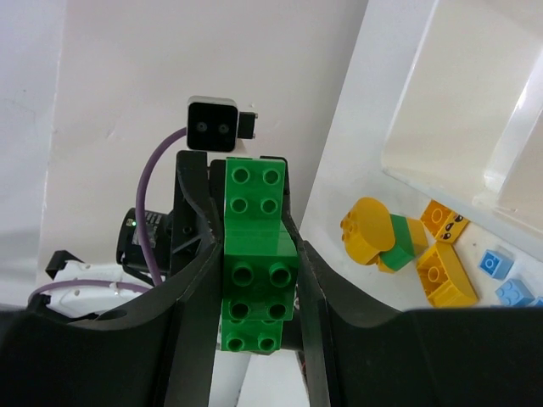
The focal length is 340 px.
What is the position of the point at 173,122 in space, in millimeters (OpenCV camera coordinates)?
(-213, -178, 714)

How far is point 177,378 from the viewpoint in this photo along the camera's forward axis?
74 millimetres

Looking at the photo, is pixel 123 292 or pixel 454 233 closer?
pixel 454 233

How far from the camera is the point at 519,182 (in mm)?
179

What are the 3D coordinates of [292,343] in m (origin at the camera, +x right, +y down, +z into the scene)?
(0.030, 0.212, 0.515)

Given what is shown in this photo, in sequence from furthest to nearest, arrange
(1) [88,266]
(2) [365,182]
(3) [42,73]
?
(3) [42,73]
(2) [365,182]
(1) [88,266]

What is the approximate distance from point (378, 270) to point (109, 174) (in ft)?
1.99

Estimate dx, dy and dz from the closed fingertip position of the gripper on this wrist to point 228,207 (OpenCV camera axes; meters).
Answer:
(-0.018, -0.019, 0.023)

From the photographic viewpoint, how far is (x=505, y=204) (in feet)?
0.60

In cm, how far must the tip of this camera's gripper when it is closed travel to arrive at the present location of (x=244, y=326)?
3.7

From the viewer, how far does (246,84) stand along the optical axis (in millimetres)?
714

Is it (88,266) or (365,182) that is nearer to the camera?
(88,266)

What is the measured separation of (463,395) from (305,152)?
2.528 ft

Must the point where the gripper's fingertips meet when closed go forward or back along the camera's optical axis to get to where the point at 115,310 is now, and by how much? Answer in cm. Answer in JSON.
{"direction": "back", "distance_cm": 7.2}

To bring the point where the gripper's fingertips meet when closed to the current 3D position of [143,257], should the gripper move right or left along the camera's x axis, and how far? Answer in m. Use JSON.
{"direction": "left", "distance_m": 0.114}

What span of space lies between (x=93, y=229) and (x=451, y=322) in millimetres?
842

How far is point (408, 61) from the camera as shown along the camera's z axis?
440 millimetres

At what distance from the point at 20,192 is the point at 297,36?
705 mm

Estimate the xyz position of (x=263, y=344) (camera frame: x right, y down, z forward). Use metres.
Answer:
(-0.005, 0.066, 0.160)

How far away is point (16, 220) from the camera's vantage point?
76.9 cm

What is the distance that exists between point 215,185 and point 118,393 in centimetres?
21.0

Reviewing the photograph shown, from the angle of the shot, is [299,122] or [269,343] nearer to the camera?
[269,343]

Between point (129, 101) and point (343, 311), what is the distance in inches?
28.64

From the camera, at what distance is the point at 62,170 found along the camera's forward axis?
0.70m

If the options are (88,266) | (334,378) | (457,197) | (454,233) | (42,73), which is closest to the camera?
(334,378)

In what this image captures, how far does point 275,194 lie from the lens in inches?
6.85

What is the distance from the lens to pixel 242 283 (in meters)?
0.14
